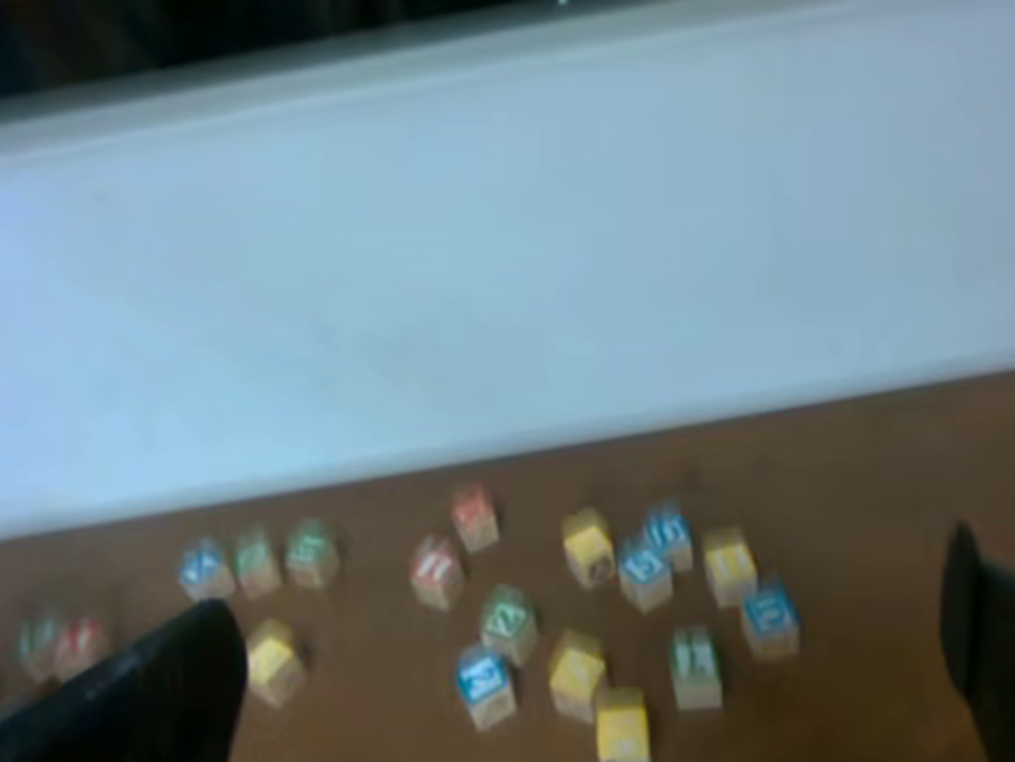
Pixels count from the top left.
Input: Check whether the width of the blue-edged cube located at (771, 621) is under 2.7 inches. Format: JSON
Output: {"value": true}
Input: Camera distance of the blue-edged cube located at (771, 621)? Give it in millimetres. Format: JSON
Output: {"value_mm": 476}
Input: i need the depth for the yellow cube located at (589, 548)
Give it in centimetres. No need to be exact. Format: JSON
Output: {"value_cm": 55}
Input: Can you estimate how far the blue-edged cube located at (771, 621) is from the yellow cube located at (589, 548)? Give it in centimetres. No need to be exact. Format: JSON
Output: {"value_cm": 15}
